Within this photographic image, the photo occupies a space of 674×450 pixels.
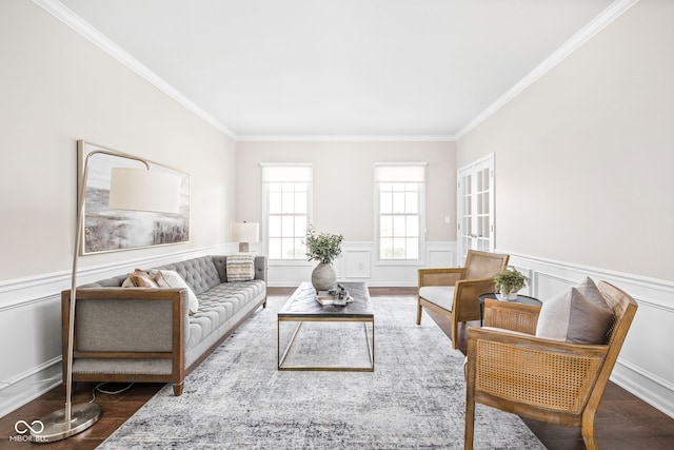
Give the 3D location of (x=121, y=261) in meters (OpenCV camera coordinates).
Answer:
(-2.03, 0.35, 3.14)

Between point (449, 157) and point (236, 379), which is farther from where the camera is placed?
point (449, 157)

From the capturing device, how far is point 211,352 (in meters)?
2.85

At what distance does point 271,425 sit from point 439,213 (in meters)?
4.96

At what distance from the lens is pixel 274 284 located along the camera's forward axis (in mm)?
6176

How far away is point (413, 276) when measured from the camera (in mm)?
6141

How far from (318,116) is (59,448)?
4418mm

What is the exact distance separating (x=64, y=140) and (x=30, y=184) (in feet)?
1.49

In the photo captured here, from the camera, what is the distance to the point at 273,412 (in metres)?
2.11

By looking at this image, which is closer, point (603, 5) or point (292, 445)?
point (292, 445)

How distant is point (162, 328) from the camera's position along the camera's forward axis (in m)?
2.28

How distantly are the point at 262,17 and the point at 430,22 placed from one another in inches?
51.8

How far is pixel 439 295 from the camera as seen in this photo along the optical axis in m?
3.54

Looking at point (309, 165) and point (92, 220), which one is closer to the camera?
point (92, 220)

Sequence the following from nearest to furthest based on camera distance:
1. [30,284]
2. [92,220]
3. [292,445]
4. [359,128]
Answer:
1. [292,445]
2. [30,284]
3. [92,220]
4. [359,128]

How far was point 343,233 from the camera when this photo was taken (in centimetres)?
615

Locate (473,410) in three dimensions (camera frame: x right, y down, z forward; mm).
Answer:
(700, 951, 1708)

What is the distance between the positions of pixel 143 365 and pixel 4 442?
71 centimetres

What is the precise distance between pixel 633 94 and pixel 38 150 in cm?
420

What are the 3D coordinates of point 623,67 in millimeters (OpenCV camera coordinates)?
(2087, -1141, 2420)

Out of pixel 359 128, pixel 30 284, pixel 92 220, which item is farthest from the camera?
pixel 359 128

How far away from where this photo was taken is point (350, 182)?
6125 millimetres

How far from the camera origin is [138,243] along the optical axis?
336 centimetres
